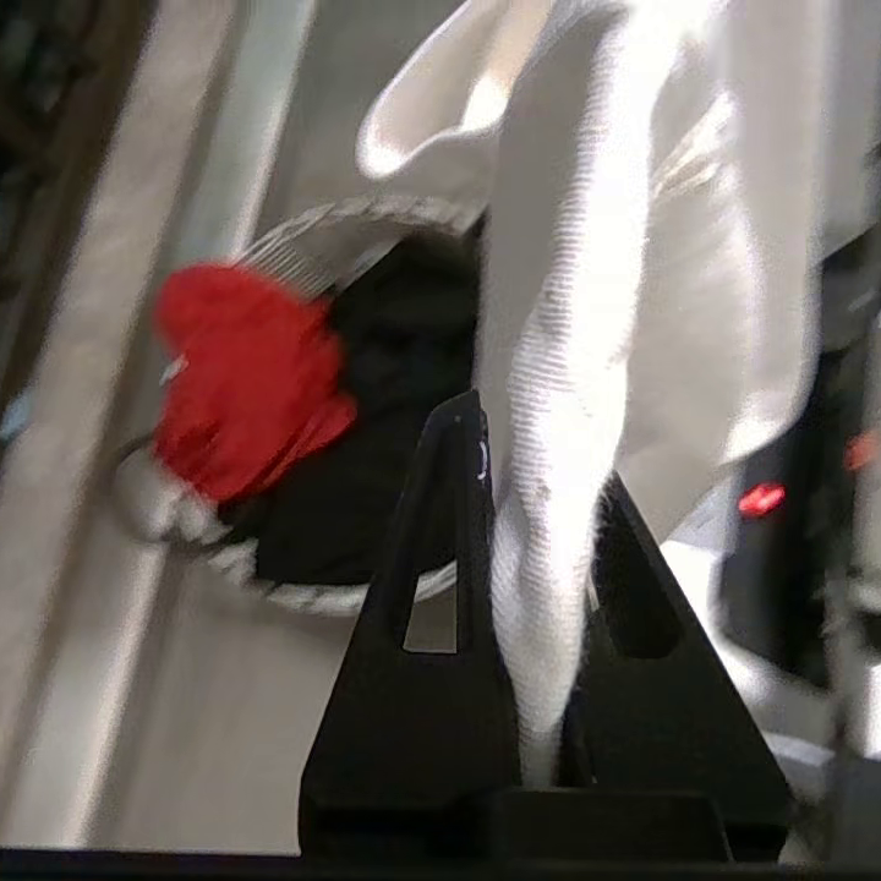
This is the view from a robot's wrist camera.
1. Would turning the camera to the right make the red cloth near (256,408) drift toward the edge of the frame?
yes
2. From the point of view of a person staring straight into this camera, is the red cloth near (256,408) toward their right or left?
right
